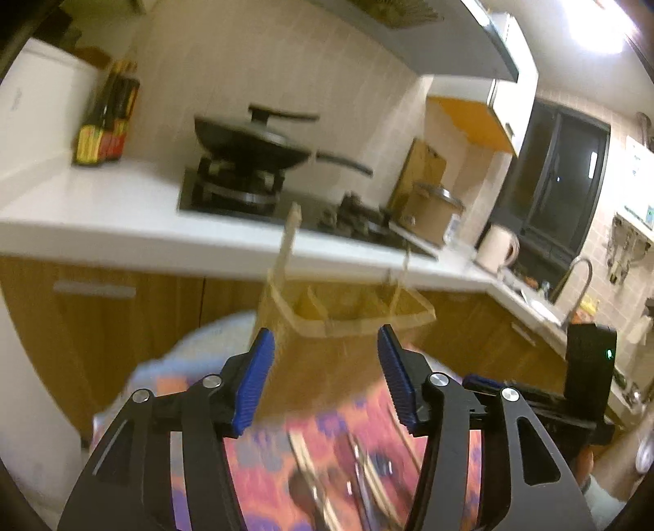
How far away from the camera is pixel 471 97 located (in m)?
0.764

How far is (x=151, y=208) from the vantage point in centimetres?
30.3

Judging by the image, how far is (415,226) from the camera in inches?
39.83

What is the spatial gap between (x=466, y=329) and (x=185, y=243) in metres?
1.112

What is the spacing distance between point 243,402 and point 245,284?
0.313m

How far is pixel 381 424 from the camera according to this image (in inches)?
10.71

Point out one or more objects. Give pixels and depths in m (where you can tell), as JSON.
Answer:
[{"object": "white counter", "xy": [102, 213]}, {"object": "rice cooker", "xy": [433, 208], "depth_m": 0.956}, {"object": "kettle", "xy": [497, 249], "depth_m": 1.043}, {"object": "lidded black wok", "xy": [254, 139], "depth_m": 0.424}, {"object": "tan slotted utensil holder", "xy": [343, 323]}]

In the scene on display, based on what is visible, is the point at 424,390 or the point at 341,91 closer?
the point at 424,390

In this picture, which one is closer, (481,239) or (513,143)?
(513,143)

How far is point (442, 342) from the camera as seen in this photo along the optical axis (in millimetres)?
1004

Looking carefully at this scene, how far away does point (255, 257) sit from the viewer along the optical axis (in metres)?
0.336

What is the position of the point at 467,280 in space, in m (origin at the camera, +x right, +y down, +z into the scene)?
(0.475, 0.033, 0.755)

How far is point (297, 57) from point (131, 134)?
0.627 metres

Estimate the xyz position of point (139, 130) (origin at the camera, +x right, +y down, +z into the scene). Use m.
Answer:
(-0.601, -0.450, 0.541)

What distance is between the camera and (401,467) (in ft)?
0.711

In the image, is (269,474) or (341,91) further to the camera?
(341,91)

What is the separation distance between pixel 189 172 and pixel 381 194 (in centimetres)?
88.1

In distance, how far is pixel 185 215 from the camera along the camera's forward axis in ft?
1.072
